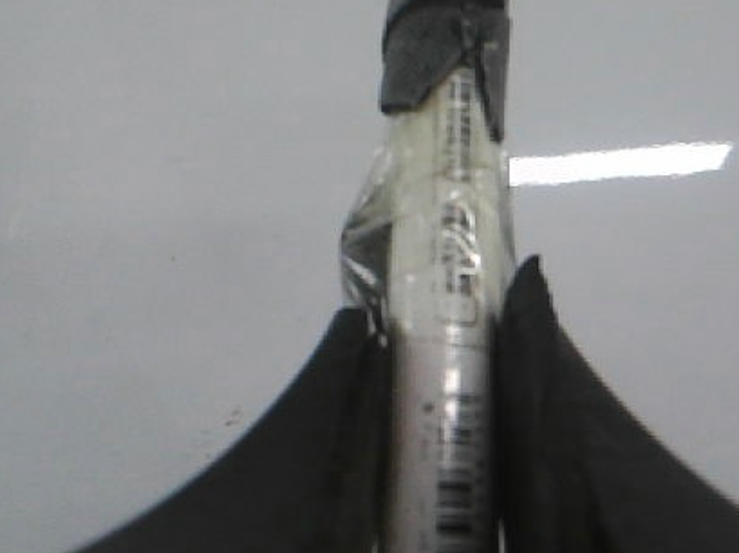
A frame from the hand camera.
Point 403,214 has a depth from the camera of 12 cm.
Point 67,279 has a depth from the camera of 33 cm.
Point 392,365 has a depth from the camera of 12 cm.
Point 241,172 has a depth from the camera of 33 cm.
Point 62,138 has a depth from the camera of 33 cm.
